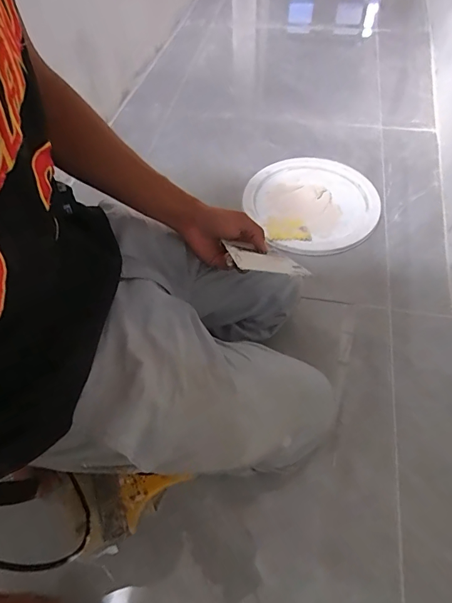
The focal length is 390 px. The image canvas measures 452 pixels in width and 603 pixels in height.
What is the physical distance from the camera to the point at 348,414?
0.633m

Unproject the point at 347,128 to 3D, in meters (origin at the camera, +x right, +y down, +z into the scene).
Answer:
(0.334, -0.473, 1.077)

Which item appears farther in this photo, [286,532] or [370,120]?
[370,120]

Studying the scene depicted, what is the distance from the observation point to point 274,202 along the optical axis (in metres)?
0.901

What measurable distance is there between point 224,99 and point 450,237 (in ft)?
2.588

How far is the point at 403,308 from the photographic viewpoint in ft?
2.445

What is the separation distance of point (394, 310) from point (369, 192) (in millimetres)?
317

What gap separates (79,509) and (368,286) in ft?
2.036

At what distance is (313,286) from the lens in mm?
742

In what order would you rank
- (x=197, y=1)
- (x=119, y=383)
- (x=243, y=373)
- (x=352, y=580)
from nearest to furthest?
(x=119, y=383), (x=243, y=373), (x=352, y=580), (x=197, y=1)

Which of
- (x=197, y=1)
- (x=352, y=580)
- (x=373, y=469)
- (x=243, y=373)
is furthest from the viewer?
(x=197, y=1)

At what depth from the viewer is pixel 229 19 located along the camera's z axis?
2.065m

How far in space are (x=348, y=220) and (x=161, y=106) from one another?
679 mm

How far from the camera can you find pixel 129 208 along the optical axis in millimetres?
518

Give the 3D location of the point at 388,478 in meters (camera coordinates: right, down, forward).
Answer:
(0.237, 0.258, 0.573)

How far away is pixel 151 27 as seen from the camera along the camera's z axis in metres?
1.221

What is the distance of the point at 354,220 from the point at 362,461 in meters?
0.510

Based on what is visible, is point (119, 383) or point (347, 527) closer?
point (119, 383)

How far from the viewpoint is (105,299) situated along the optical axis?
1.378 ft

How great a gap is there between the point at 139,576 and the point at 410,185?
1.002 m

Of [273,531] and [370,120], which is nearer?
[273,531]

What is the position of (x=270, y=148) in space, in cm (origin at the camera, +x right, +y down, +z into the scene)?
(12.1, -41.3, 106.0)

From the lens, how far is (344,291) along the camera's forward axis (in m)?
0.742
